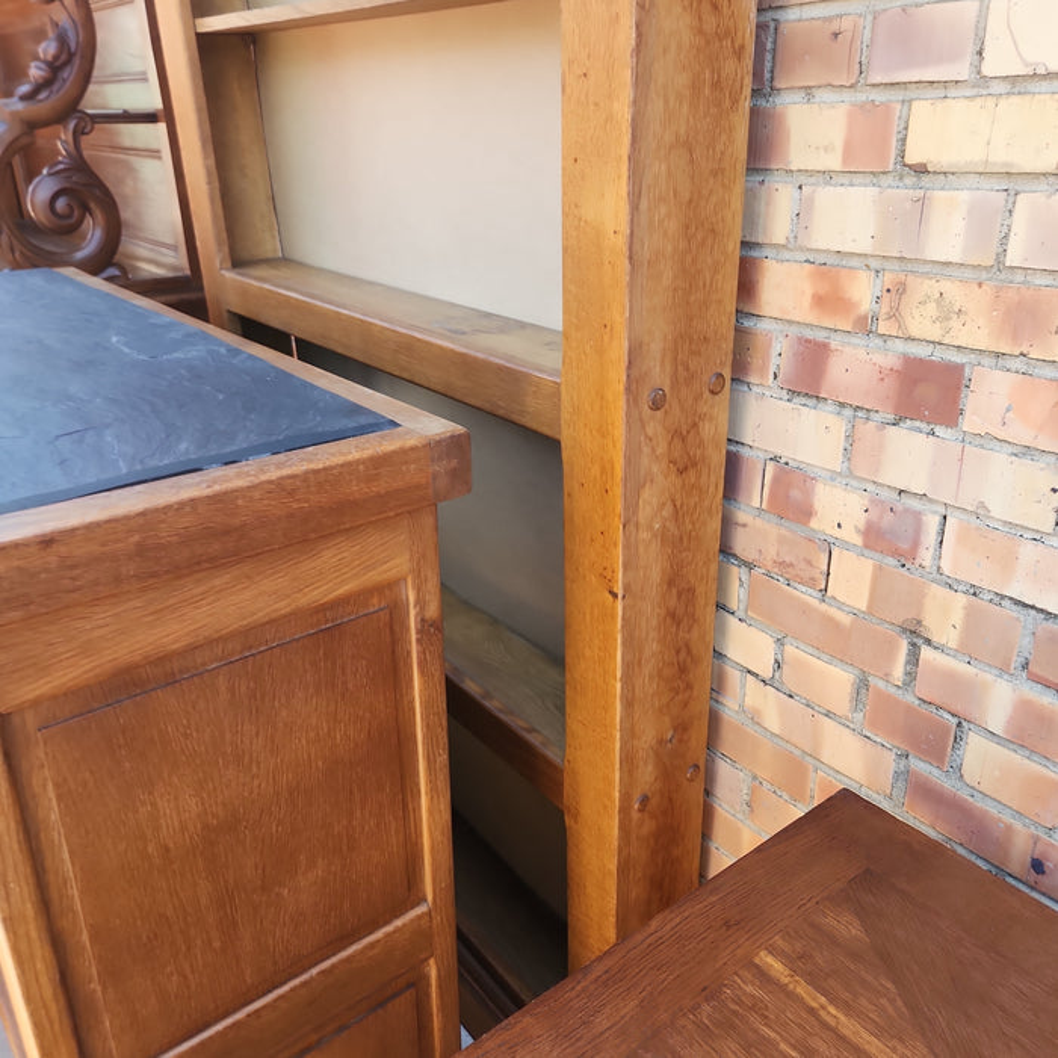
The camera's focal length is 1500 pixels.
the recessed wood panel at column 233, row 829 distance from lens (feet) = 5.1
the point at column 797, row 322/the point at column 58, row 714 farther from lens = point at column 797, row 322
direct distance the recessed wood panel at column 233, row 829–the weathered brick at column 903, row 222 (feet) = 3.0
